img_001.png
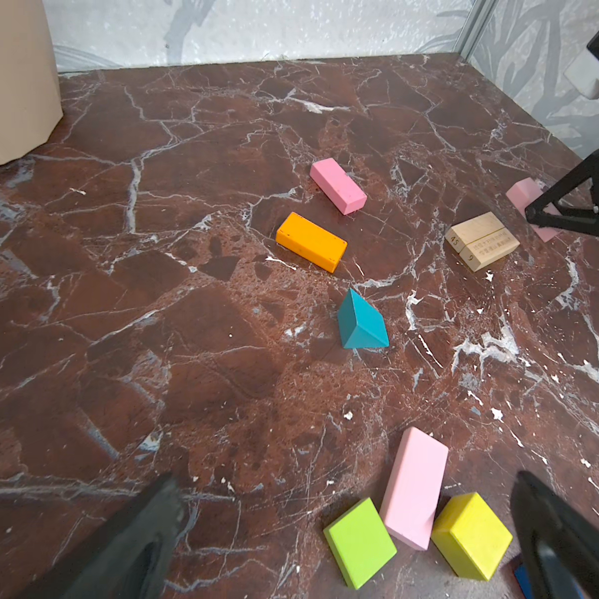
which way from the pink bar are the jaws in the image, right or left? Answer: left
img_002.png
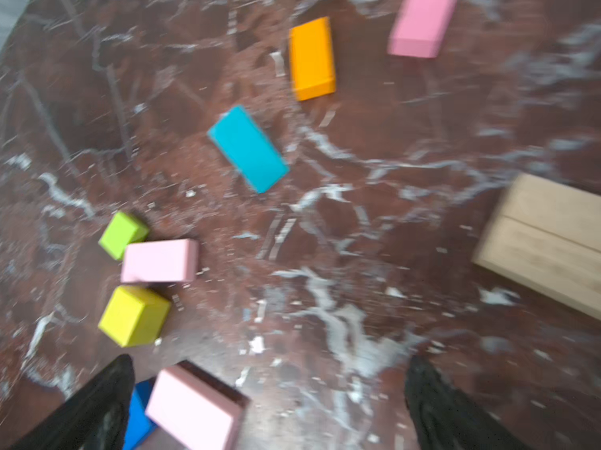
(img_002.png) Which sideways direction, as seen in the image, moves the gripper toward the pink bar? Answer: right
